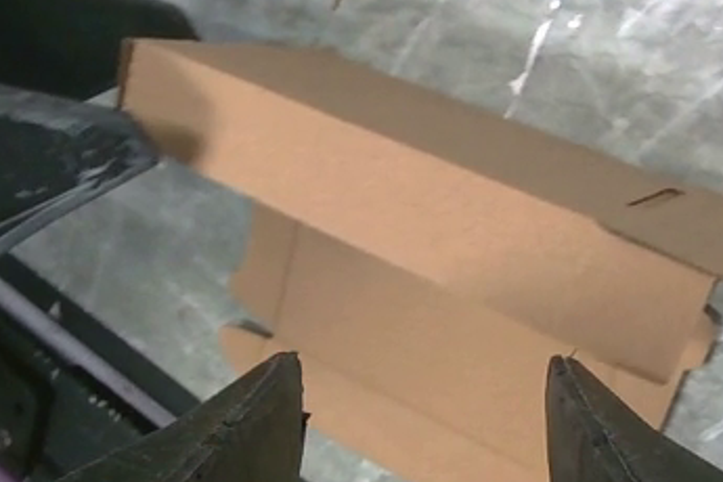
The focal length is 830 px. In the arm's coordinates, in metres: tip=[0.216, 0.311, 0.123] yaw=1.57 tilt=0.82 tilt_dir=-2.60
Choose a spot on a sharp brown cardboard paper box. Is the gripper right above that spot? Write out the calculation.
Sharp brown cardboard paper box: at (443, 246)
Where the gripper would land: (616, 272)
Error right in the image: about -0.008 m
Error up in the image: about 0.020 m
Image right, in the arm's axes = (cos(yaw), sin(yaw)) = (cos(1.57), sin(1.57)) = (0.001, 1.000)
Image up, in the arm's axes = (-sin(yaw), cos(yaw)) = (-1.000, 0.001)
Move = error right * image right + error up * image up = -0.008 * (0.001, 1.000) + 0.020 * (-1.000, 0.001) = (-0.020, -0.008) m
Goal = tip + move = (0.216, 0.311) + (-0.020, -0.008) = (0.196, 0.303) m
Distance to move = sqrt((-0.020)^2 + (-0.008)^2) = 0.022 m
Lined up (within 0.02 m)? 0.022 >= 0.02, so no
